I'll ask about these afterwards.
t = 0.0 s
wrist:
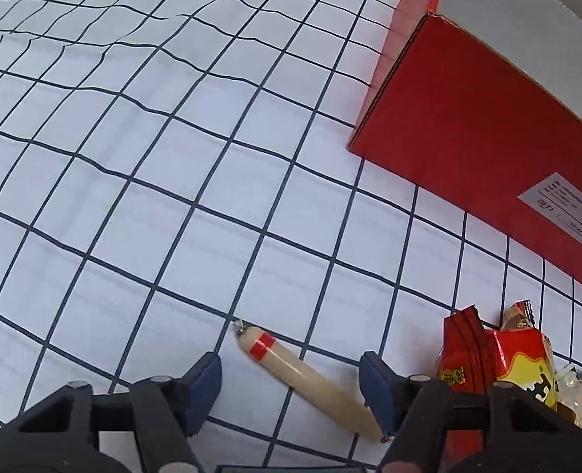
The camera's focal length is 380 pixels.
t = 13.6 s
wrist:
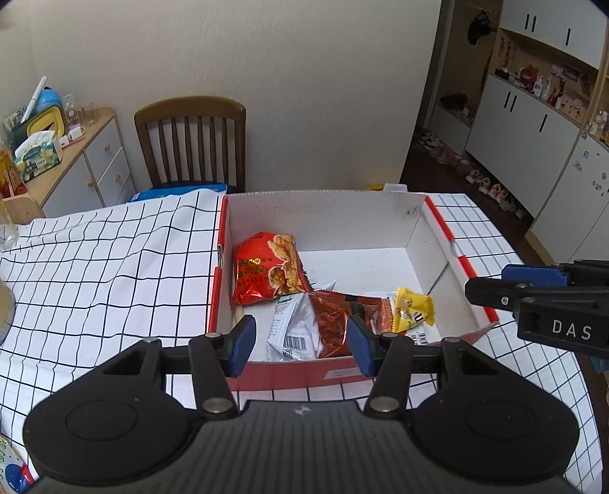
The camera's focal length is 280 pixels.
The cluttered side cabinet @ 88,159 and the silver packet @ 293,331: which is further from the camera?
The cluttered side cabinet sits farther back.
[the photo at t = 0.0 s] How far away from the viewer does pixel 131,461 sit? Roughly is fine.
Estimated at 13 centimetres.
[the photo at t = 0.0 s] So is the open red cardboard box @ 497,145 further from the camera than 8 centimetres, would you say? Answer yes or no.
yes
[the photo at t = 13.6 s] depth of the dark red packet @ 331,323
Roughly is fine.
About 31 centimetres from the camera.
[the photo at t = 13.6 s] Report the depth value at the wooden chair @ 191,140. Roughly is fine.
102 centimetres, roughly.
